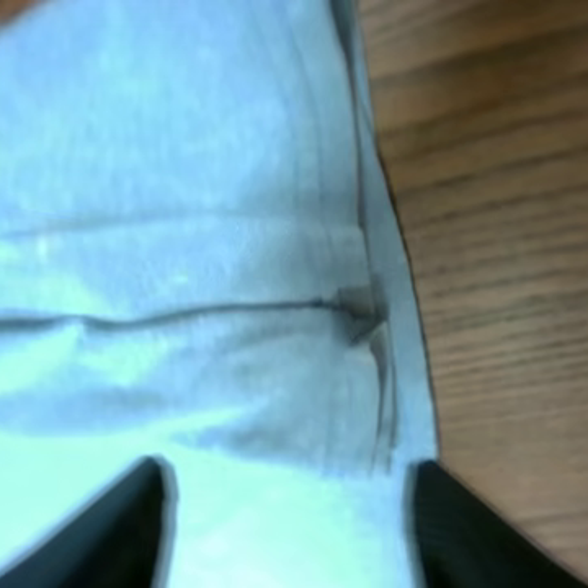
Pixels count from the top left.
### I'm trying to aim at the pale blue cloth located at (90, 267) — tell me the sideways and up/down shift.
Options: 0.06 metres to the right, 0.01 metres up | 0.06 metres to the left, 0.01 metres up
0.06 metres to the left, 0.01 metres up

### In gripper-forward terms, how far away is the pale blue cloth located at (90, 267) from the tips?
Options: 0.32 metres | 0.09 metres | 0.13 metres | 0.21 metres
0.09 metres

